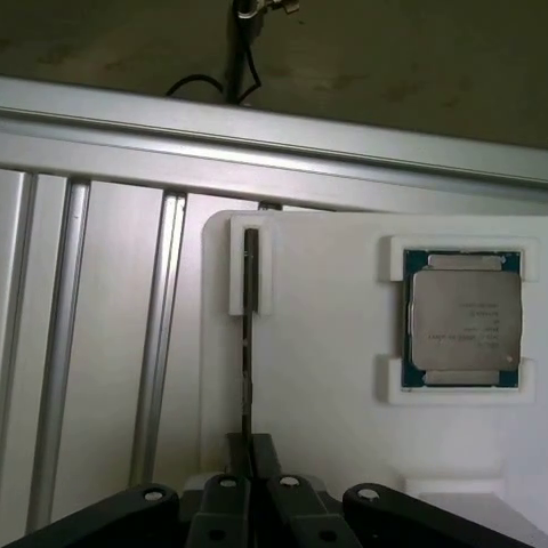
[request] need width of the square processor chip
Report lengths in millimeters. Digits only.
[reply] 43
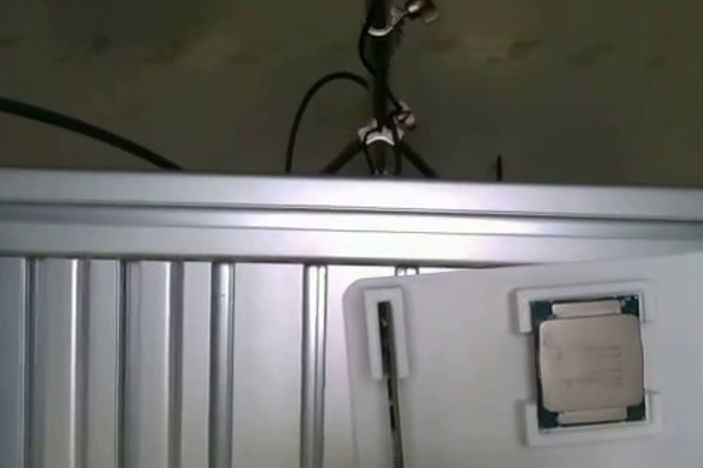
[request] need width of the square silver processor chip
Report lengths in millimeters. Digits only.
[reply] 42
